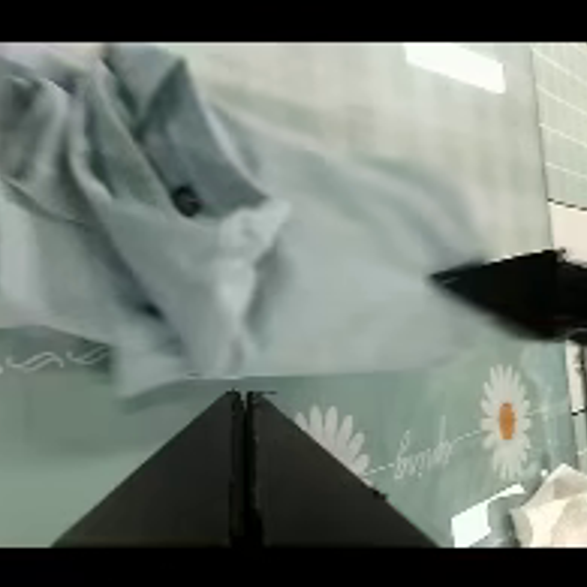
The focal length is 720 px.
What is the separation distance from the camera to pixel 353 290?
1.895 ft

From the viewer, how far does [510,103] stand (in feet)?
2.772

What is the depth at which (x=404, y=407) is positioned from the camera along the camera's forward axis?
0.612m

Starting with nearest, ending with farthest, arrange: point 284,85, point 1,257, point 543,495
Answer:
point 1,257
point 284,85
point 543,495

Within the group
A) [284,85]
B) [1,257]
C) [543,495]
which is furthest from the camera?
[543,495]

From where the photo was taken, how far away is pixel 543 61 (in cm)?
93.0

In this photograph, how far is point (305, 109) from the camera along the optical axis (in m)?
0.557

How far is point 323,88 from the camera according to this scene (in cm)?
57.7

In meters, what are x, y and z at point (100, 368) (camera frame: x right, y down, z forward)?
(-0.106, 0.041, 0.392)

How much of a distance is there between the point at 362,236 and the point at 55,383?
0.303 meters

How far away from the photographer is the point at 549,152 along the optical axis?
91.7 centimetres

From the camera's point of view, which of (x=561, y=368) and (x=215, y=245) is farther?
(x=561, y=368)

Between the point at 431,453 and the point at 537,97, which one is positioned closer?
the point at 431,453

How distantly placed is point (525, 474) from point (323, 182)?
40.5 cm

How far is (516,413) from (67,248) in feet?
1.781

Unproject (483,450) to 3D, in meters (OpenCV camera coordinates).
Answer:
(0.182, 0.151, 0.704)

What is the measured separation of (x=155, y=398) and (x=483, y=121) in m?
0.526

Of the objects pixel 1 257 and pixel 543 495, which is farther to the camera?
pixel 543 495

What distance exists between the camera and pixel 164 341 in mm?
427

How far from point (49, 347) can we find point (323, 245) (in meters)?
0.247

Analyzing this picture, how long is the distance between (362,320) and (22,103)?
1.023 feet

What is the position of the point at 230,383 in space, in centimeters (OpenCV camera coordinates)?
(-4.1, 5.8, 46.4)

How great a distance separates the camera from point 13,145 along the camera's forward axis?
36.7cm
